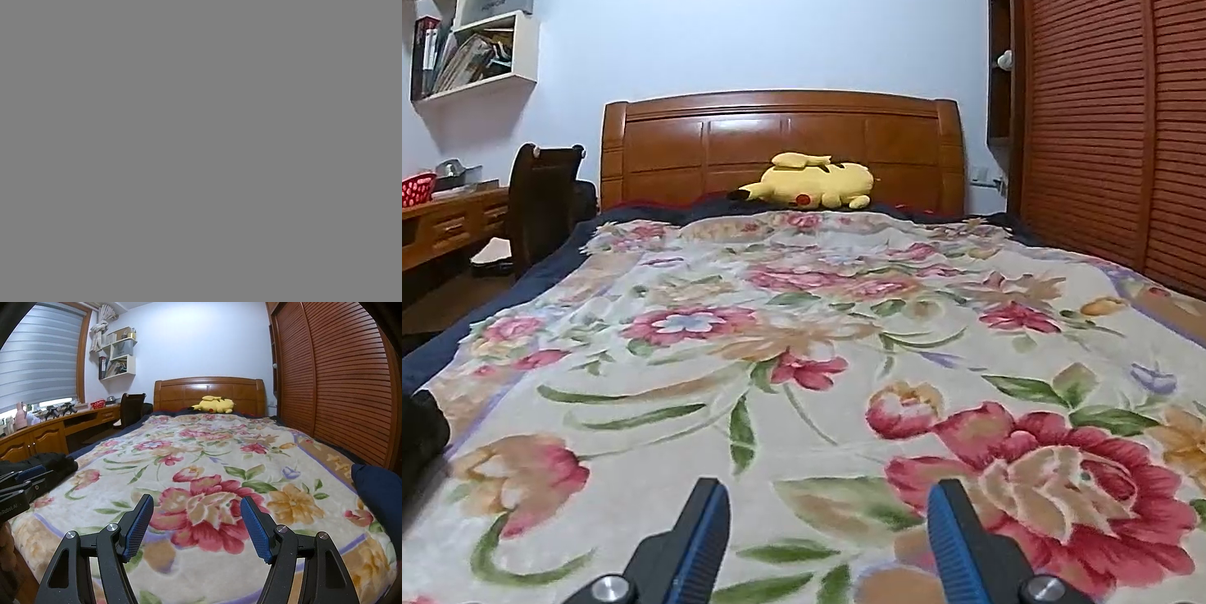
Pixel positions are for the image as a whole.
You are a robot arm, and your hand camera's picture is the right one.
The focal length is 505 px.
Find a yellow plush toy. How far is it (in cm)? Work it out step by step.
Pixel: (816, 183)
Opposite edges: (761, 174), (872, 188)
Size in the image = sqrt((872 - 761)^2 + (188 - 174)^2) = 112 px
Physical size: about 40.0 cm
Depth = focal length * physical size / size in the image = 505 * 40.0 / 112 = 180.4 cm
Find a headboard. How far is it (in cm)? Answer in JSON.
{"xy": [779, 141], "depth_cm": 184.4}
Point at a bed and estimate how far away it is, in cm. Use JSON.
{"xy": [526, 289], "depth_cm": 97.6}
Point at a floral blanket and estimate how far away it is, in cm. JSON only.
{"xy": [805, 392], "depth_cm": 55.3}
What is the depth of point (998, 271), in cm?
110.2
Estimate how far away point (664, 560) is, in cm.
8.4
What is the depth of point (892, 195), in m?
1.938
